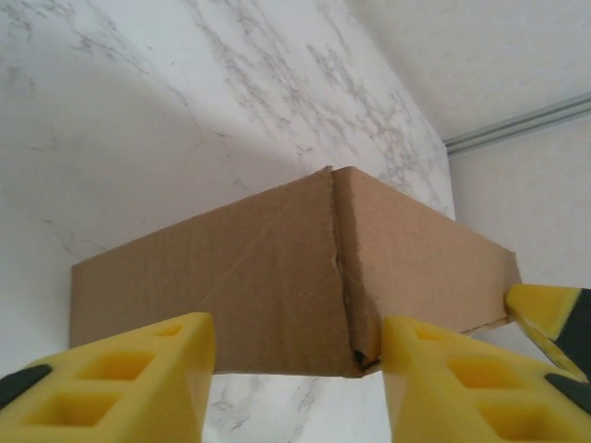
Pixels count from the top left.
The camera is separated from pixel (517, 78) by 72.0 cm.
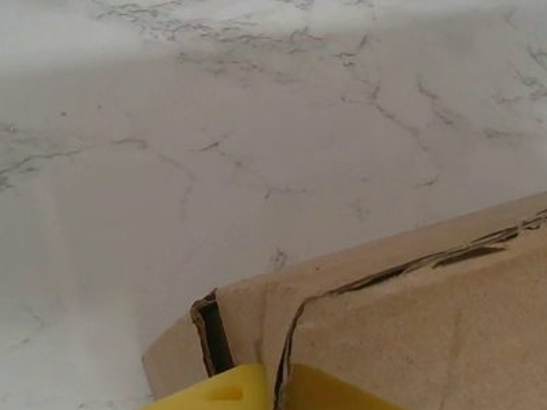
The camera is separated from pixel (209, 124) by 29.4 cm.
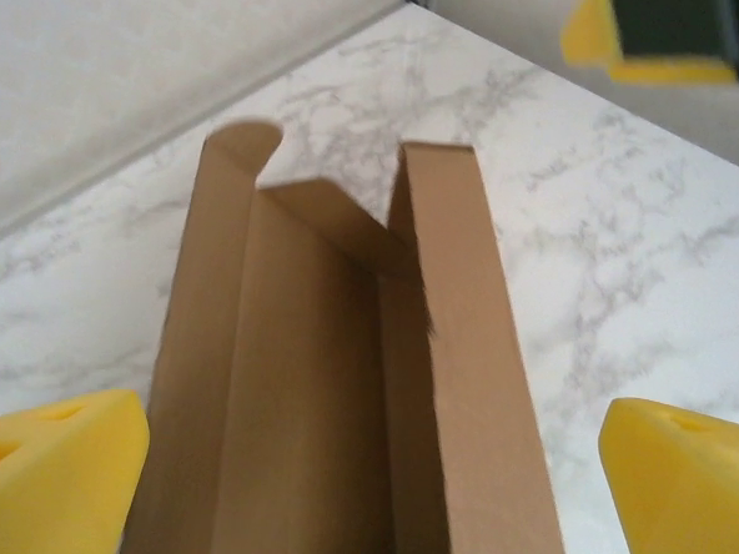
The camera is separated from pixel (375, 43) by 67.1 cm.
